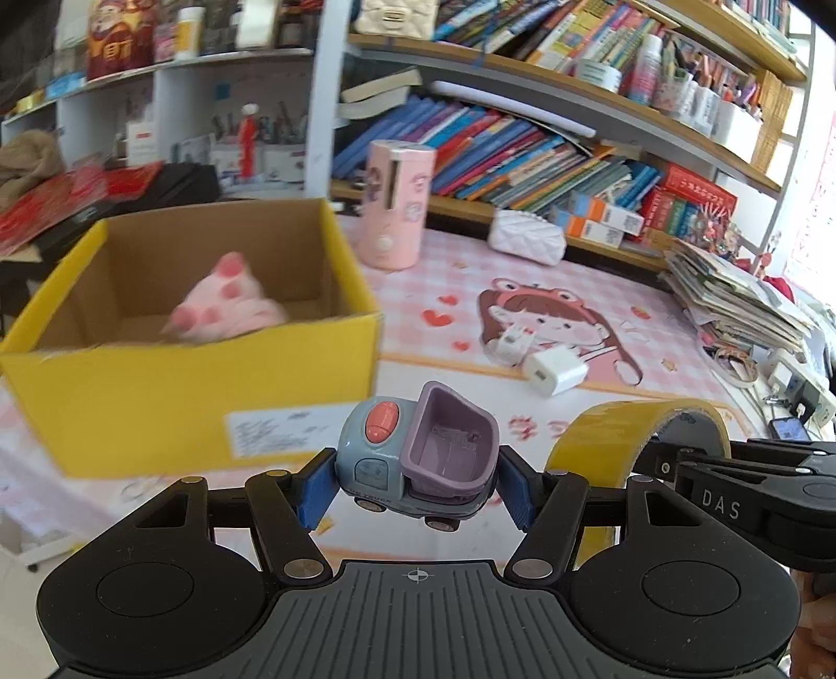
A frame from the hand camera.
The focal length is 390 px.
the pink humidifier at [398, 168] physical width (centimeters) = 8.1
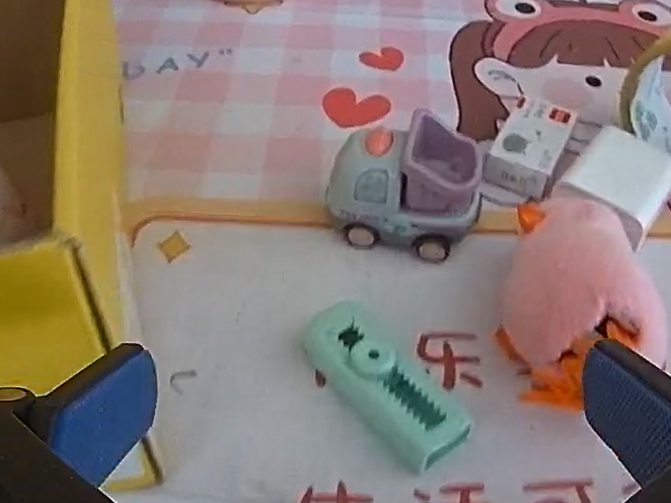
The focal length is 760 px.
the small toy truck at [399, 186] physical width (centimeters) = 5.9
